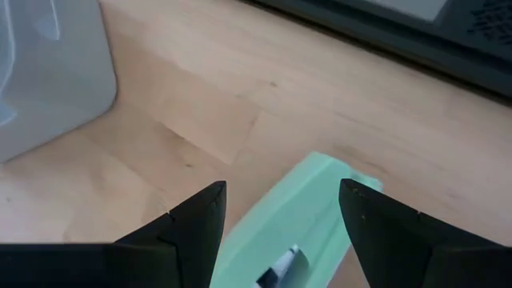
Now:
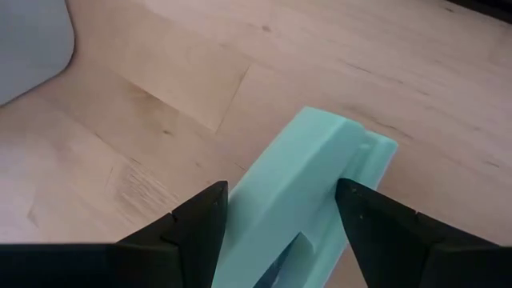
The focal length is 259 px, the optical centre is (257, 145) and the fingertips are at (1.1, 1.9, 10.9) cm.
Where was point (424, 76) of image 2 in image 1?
[396, 125]
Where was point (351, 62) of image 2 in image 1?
[341, 112]
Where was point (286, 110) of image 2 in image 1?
[292, 150]
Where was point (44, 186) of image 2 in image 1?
[81, 211]
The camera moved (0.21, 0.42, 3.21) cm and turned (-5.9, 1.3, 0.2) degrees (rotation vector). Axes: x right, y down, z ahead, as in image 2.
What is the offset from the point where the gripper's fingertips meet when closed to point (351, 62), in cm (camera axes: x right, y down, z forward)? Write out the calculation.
Same point in image 1: (341, 112)
Lens distortion: small
With the camera's turn undone = (341, 112) rotated by (5.9, -1.3, -0.2) degrees = (336, 84)
Parallax in y = 84 - 62 = 22 px
Pixels from centre = 84 - 145 = -61 px
Depth = (focal length · move down - pixels from centre · move ahead) / parallax = (259 · 0.42 - (-61) · 3.21) / 22 = (108.78 - (-195.81)) / 22 = 304.59 / 22 = 13.8 cm
Right of the camera = (x - centre x) · depth / focal length = (351 - 257) · 13.8 / 259 = 5.0 cm
Down from the camera = (y - centre y) · depth / focal length = (62 - 145) · 13.8 / 259 = -4.4 cm
From the fingertips = (right, down, depth) - fingertips = (5.0, -4.4, 13.8) - (1.1, 1.9, 10.9) = (3.9, -6.3, 2.9) cm
If I closed now, would that point be between the fingertips? no
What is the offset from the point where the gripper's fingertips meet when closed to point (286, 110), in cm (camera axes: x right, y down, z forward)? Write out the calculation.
Same point in image 1: (292, 150)
Lens distortion: small, but the shift is too small to rely on once the turn is undone
Depth ≈ 14.1 cm
Right of the camera = (x - centre x) · depth / focal length = (286 - 257) · 14.1 / 259 = 1.6 cm
Down from the camera = (y - centre y) · depth / focal length = (110 - 145) · 14.1 / 259 = -1.9 cm
From the fingertips = (right, down, depth) - fingertips = (1.6, -1.9, 14.1) - (1.1, 1.9, 10.9) = (0.5, -3.8, 3.2) cm
If I closed now, would that point be between the fingertips? no
